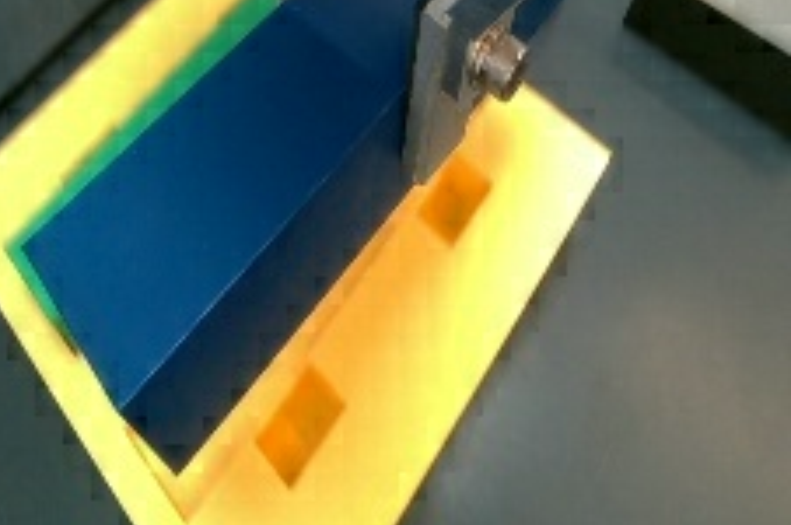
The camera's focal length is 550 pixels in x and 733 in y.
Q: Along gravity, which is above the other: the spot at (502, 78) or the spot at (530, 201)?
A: It's the spot at (502, 78).
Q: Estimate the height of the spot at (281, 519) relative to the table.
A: Its height is 5.2 centimeters.
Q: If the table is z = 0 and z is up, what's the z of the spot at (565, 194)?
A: Its height is 5.4 centimeters.
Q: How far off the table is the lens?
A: The camera is at 27.6 centimeters.
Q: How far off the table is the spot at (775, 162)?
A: It's 0.0 centimeters up.
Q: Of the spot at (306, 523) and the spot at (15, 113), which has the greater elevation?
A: The spot at (306, 523) is higher.
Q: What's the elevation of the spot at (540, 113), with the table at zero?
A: It's 5.4 centimeters up.
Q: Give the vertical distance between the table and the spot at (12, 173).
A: It's 5.3 centimeters up.
